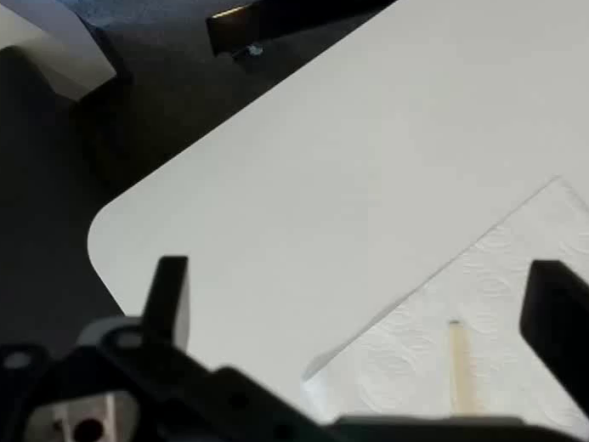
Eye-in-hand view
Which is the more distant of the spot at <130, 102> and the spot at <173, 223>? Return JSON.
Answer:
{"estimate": "spot at <130, 102>"}
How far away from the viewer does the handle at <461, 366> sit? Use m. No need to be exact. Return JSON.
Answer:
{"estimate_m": 0.55}
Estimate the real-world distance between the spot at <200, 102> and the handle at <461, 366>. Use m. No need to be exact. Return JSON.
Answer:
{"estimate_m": 0.82}
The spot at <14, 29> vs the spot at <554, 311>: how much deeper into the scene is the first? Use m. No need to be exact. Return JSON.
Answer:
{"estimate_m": 0.61}
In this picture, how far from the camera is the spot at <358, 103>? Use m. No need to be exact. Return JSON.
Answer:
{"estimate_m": 0.54}
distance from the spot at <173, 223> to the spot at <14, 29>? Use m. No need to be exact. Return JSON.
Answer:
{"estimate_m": 0.41}
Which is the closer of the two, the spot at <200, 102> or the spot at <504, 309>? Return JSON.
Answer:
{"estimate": "spot at <504, 309>"}
